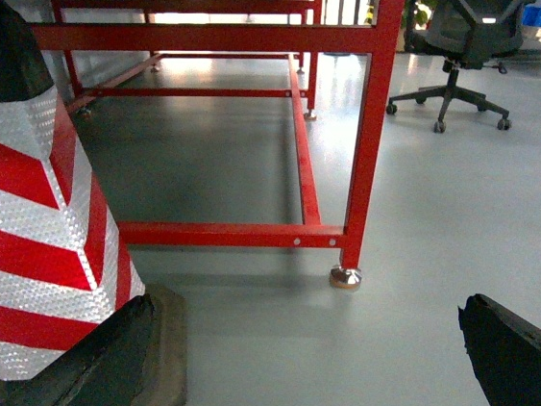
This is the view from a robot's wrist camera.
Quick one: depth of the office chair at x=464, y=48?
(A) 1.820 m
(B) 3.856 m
(A) 1.820 m
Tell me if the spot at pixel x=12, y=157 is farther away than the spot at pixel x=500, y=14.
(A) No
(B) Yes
(A) No
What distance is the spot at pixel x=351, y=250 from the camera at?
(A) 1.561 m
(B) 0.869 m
(B) 0.869 m
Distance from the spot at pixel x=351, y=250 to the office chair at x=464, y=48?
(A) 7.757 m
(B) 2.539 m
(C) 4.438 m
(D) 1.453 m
(D) 1.453 m
